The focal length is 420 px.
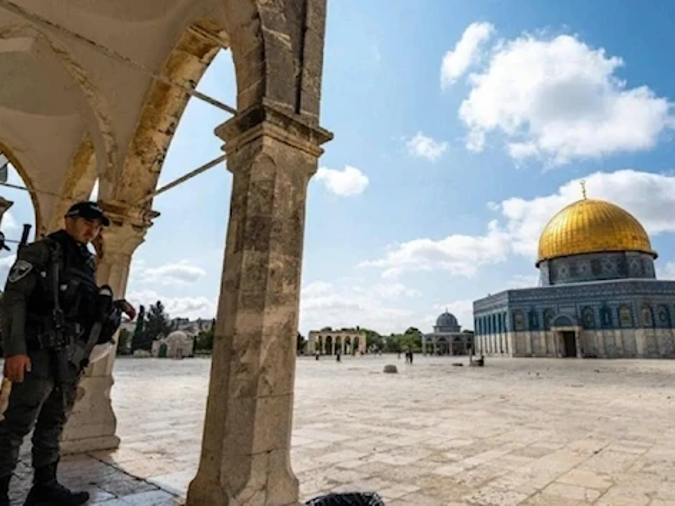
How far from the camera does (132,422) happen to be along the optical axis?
5498 millimetres

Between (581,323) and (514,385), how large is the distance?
29.7 metres

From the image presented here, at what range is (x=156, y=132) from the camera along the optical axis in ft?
15.9

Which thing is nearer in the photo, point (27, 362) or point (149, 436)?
point (27, 362)

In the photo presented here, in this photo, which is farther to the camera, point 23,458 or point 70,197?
point 70,197

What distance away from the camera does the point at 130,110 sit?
4.95 m

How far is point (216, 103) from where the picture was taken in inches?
134

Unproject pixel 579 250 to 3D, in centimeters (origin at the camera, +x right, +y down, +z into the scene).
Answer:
(2192, -18, 4006)

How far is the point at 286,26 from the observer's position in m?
3.34

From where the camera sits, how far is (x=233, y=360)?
8.39 feet

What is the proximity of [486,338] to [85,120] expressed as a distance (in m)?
46.7

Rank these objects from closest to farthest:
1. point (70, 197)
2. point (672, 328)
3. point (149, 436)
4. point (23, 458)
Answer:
point (23, 458) → point (149, 436) → point (70, 197) → point (672, 328)

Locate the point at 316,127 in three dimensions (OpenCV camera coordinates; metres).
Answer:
(-0.17, -0.94, 3.14)

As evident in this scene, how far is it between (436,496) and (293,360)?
1511mm

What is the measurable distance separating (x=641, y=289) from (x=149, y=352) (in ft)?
152

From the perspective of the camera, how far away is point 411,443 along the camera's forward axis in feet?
15.9

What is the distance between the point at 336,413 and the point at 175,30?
5997 millimetres

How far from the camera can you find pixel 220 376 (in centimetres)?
259

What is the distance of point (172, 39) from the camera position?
4.73 meters

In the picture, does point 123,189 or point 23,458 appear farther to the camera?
point 123,189

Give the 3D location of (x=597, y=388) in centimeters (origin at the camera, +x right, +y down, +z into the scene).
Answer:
(729, 383, 1247)

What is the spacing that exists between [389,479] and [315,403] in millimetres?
4900

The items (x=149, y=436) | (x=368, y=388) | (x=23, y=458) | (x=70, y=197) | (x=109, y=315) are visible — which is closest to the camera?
(x=109, y=315)
